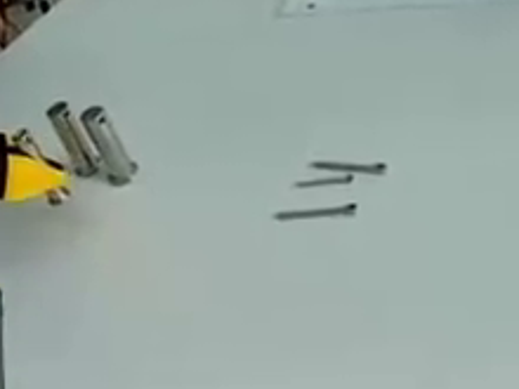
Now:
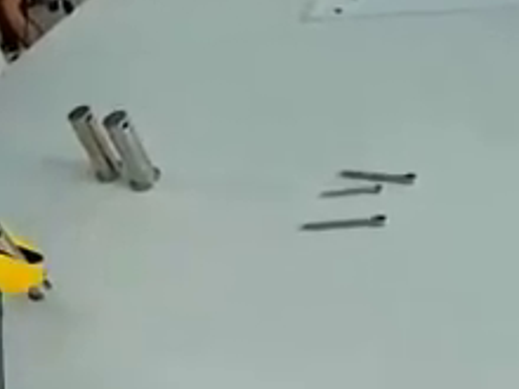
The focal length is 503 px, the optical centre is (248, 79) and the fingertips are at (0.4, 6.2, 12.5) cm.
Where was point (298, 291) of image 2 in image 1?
[273, 281]
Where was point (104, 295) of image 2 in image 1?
[86, 292]
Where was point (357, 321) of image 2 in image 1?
[332, 311]
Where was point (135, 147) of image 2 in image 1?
[113, 141]
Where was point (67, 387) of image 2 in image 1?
[52, 383]
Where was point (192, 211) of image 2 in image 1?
[168, 206]
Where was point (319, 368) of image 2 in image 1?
[296, 358]
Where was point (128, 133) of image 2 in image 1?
[105, 128]
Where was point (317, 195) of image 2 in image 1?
[289, 186]
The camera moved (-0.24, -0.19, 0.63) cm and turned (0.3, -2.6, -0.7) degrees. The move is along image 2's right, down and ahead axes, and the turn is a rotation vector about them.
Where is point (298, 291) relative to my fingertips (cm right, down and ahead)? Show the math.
In image 1: (273, 281)
Lens distortion: too large to triangulate
Estimated depth: about 26.9 cm
Right of the camera: about 2.8 cm
Down from the camera: about 12.1 cm
From the fingertips = (right, down, depth) - fingertips = (2.8, 12.1, 26.9) - (0.4, 6.2, 12.5) = (2.4, 5.9, 14.4) cm
Between the fingers? no
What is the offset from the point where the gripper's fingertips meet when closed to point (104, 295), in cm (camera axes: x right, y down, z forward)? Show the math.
In image 1: (86, 292)
Lens distortion: too large to triangulate
Estimated depth: about 29.7 cm
Right of the camera: about -9.4 cm
Down from the camera: about 14.1 cm
From the fingertips = (right, down, depth) - fingertips = (-9.4, 14.1, 29.7) - (0.4, 6.2, 12.5) = (-9.8, 7.9, 17.2) cm
Between the fingers? no
